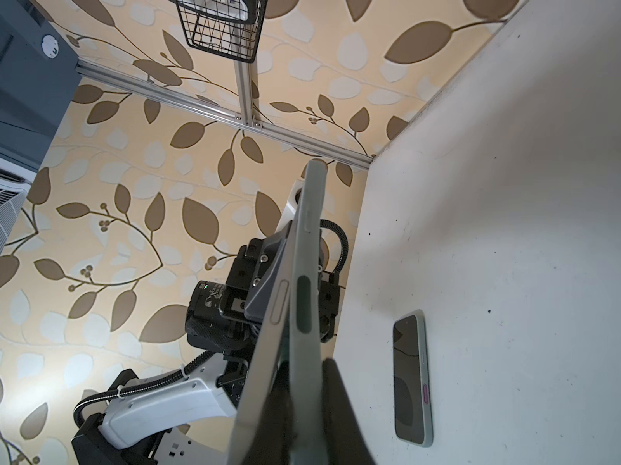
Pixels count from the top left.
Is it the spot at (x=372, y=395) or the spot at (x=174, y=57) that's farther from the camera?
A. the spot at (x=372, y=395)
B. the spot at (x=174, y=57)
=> B
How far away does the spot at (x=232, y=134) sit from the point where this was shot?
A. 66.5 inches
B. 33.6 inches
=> B
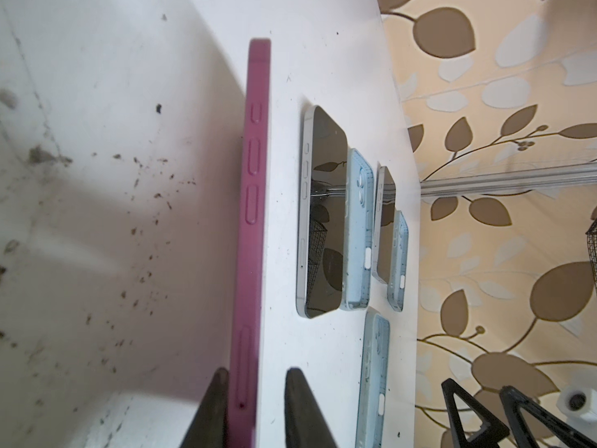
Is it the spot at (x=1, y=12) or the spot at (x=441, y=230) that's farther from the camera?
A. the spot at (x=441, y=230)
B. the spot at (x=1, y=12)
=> A
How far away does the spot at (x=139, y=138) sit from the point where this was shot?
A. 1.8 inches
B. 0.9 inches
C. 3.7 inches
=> C
